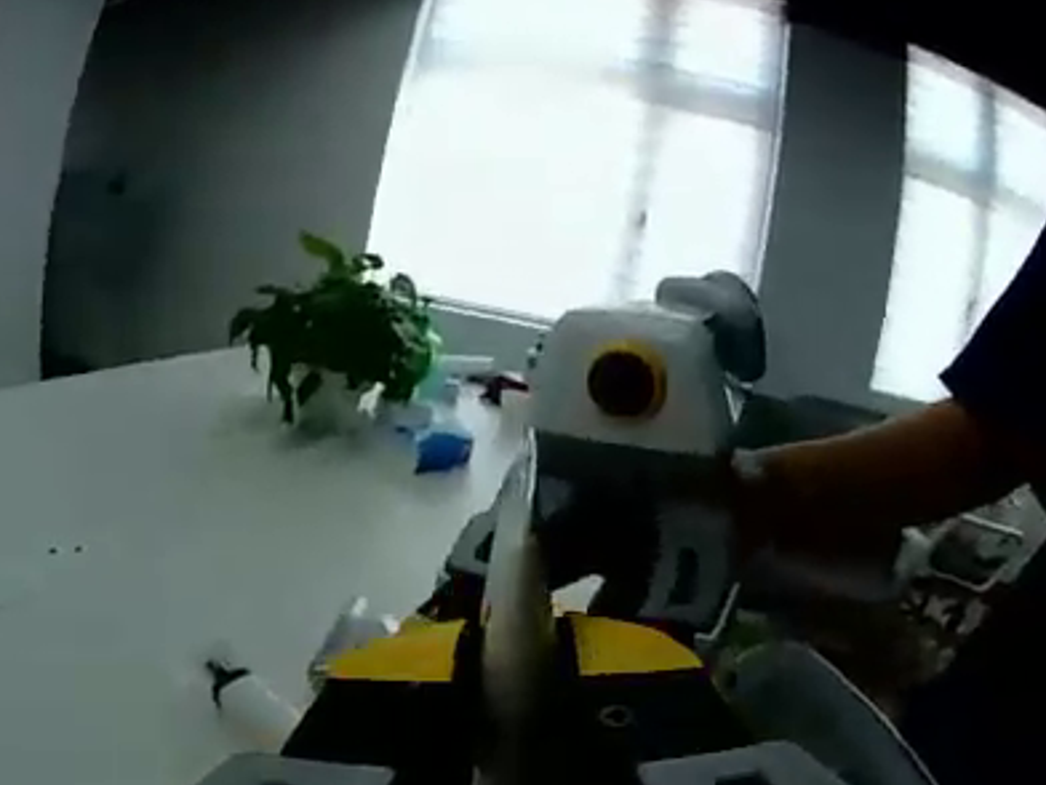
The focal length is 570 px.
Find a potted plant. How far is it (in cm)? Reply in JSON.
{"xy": [345, 335], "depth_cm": 100.5}
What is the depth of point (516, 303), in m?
2.61
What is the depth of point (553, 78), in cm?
244.8
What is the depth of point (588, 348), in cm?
18.6
